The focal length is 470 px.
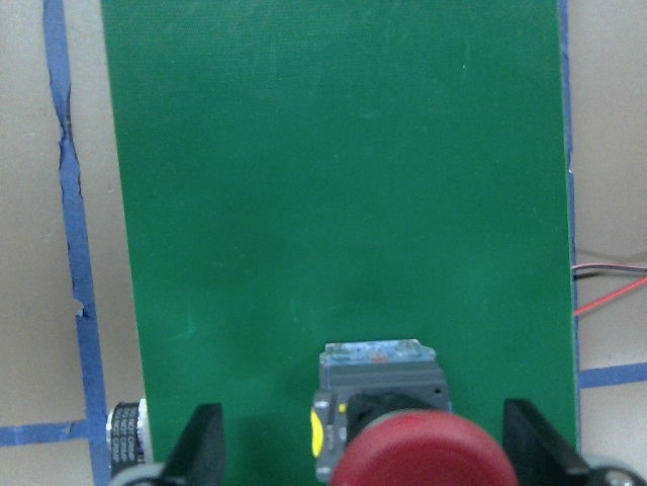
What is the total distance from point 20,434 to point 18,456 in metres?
0.011

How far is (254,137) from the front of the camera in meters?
0.153

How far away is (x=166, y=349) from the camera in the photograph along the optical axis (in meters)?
0.156

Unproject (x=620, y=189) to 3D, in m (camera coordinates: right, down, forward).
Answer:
(0.146, -0.026, 0.233)

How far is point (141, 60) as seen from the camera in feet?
0.486

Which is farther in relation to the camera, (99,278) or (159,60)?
(99,278)

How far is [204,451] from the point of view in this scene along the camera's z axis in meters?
0.124

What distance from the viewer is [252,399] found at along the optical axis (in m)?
0.159

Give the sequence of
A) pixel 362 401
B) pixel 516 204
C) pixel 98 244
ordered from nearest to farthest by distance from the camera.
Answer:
pixel 362 401 < pixel 516 204 < pixel 98 244

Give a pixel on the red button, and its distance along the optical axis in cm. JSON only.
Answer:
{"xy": [424, 459], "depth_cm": 11.1}

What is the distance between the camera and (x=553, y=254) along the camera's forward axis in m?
0.160

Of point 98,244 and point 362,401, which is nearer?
point 362,401

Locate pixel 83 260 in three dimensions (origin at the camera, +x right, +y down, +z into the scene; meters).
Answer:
(-0.115, 0.008, 0.223)

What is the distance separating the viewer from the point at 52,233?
22.1 cm

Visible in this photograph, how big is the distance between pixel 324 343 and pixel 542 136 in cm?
10.1

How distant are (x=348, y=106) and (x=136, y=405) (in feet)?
0.478

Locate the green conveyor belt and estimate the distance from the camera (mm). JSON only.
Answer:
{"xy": [334, 203], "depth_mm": 156}

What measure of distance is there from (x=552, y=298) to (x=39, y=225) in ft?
0.728

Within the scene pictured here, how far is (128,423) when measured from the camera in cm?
18.8
